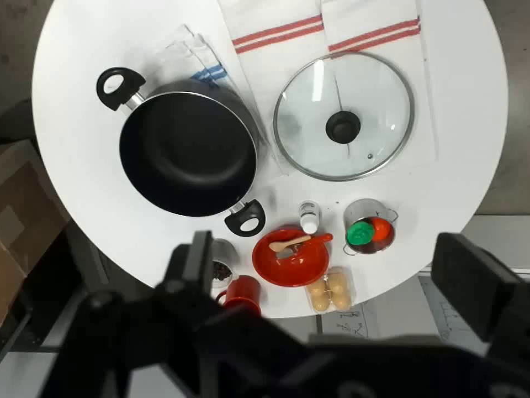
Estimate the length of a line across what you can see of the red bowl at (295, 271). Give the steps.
True size ≈ 16.4 cm
Opposite edges: (252, 257), (328, 257)
Size in pixels = 328 - 252 = 76 px
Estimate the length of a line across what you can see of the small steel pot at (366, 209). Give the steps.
True size ≈ 11.0 cm
Opposite edges: (371, 199), (371, 253)
Size in pixels = 253 - 199 = 54 px
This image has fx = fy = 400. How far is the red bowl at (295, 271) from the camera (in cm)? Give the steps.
Distance from the camera = focal length · true size / size in pixels = 400 · 16.4 / 76 = 86.3 cm
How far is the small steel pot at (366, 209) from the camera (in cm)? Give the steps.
Distance from the camera = focal length · true size / size in pixels = 400 · 11.0 / 54 = 81.5 cm
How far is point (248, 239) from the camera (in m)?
0.916
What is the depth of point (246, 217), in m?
0.780
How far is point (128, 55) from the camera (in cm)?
71.2
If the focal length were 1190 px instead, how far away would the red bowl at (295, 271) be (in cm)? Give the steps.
Distance from the camera = focal length · true size / size in pixels = 1190 · 16.4 / 76 = 256.8 cm
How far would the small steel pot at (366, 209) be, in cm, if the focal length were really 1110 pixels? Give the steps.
Distance from the camera = focal length · true size / size in pixels = 1110 · 11.0 / 54 = 226.1 cm
